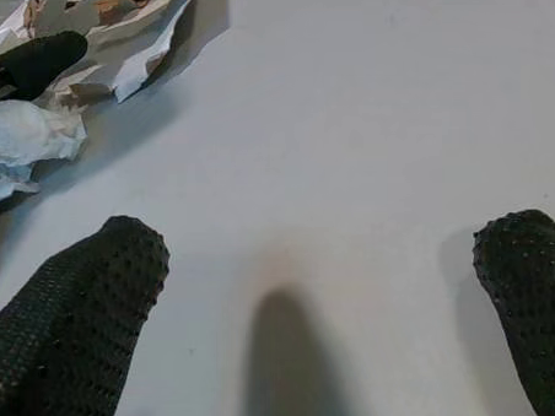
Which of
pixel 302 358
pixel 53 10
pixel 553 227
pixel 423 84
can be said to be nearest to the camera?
pixel 553 227

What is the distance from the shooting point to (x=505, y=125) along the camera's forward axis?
0.131 m

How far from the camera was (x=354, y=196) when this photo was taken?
0.456 ft

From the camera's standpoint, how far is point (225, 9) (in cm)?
27.8

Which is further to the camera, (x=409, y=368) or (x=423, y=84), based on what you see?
(x=423, y=84)

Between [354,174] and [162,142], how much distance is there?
0.104 m

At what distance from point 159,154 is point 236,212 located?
7.0cm

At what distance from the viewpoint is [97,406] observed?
72 millimetres

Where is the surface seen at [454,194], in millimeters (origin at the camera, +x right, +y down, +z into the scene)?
(45, -3, 125)

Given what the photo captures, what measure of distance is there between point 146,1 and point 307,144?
192mm

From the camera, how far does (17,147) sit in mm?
226

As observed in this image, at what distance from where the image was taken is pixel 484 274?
9.1 cm

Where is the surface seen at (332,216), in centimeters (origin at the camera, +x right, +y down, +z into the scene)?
(1.5, 0.2, 13.8)

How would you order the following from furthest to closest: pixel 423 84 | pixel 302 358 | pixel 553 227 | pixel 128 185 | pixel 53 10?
pixel 53 10 > pixel 128 185 > pixel 423 84 > pixel 302 358 > pixel 553 227

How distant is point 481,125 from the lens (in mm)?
135

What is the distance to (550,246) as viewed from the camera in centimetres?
7.7

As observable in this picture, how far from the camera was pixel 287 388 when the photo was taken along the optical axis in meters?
0.112

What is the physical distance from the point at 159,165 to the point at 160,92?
0.205 ft

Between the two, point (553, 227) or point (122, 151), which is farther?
point (122, 151)

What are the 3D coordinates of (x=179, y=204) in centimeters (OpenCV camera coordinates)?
(-3.5, -0.1, 18.0)

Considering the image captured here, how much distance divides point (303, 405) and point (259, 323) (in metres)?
0.026

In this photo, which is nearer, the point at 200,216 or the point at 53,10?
the point at 200,216

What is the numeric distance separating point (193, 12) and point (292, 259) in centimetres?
22.0
